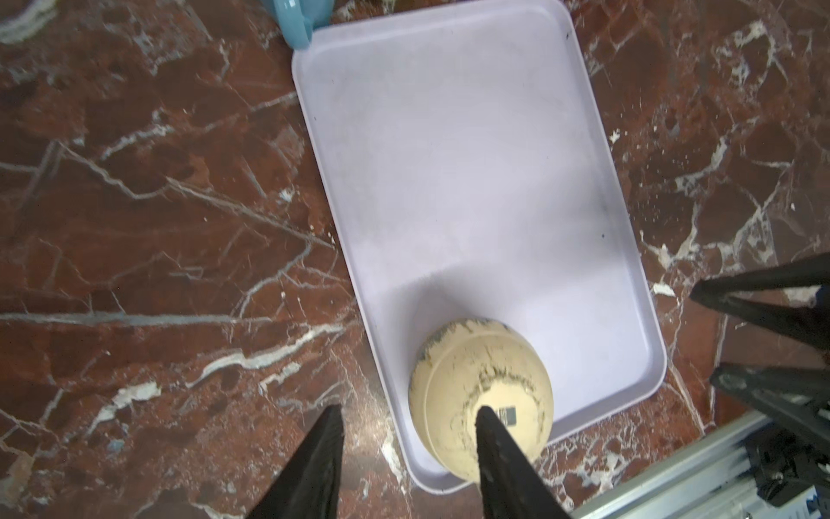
<question>On which side, left or right, of the fingers is the tray at (459, 143)?</question>
<answer>Right</answer>
<question>What forward distance along the approach axis separates the fingertips from the tray at (459, 143)? A rough figure will do. Spell it out.</question>
<answer>Twenty-three centimetres</answer>
